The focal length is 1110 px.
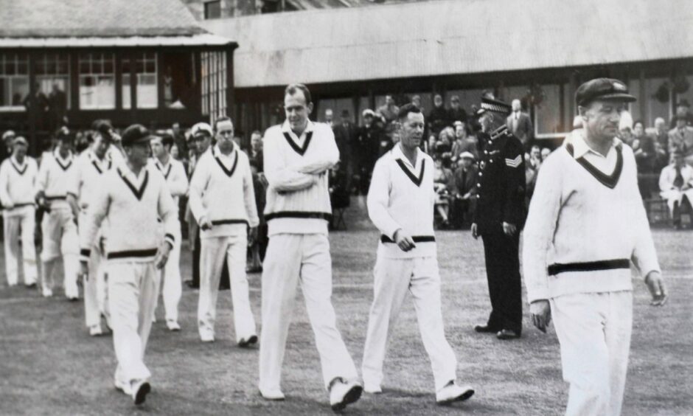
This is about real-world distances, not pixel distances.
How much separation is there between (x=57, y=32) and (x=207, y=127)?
1.24 meters

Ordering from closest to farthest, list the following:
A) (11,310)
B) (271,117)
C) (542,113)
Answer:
1. (542,113)
2. (271,117)
3. (11,310)

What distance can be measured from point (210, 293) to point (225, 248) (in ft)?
1.07

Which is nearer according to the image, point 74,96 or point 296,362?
point 296,362

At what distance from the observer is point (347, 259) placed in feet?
23.0

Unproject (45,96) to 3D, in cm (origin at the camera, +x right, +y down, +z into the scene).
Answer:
(-366, -135, 1349)

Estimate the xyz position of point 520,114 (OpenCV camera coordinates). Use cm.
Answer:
(85, -45, 540)

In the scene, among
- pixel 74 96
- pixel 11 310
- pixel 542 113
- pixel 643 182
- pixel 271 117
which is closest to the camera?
pixel 542 113

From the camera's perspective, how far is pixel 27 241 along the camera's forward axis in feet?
37.6

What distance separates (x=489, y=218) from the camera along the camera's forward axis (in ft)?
21.0

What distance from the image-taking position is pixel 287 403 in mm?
5598

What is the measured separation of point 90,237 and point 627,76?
306 centimetres

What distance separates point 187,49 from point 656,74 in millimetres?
2776

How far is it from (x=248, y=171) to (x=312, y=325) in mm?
2253

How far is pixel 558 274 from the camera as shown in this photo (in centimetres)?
389

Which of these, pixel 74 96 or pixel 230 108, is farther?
pixel 74 96

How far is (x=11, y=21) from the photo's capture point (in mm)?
8633

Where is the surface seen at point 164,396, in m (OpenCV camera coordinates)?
(-0.98, 1.01, 5.98)

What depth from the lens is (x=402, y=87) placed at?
5.59 meters

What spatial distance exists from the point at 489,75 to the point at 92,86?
224 inches

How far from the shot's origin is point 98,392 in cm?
617

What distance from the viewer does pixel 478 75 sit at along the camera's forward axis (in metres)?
5.30

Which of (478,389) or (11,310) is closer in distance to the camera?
(478,389)
